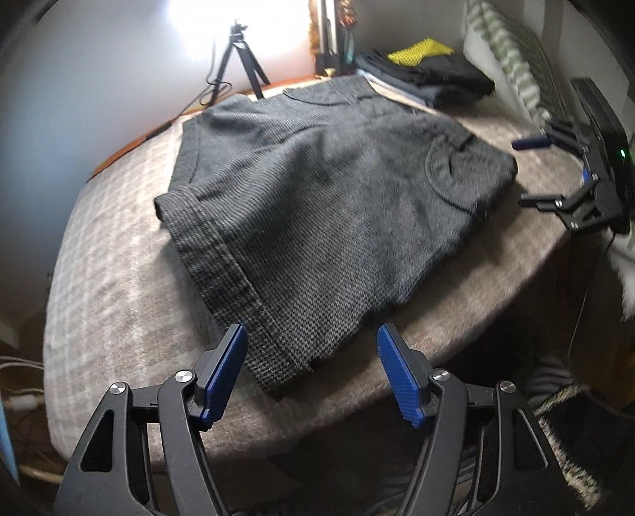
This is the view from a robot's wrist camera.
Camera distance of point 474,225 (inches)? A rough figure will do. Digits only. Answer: 7
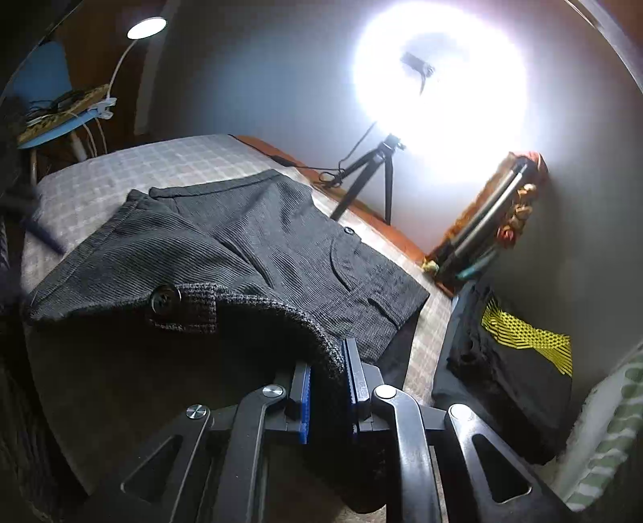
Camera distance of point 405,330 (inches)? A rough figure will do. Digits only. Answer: 12
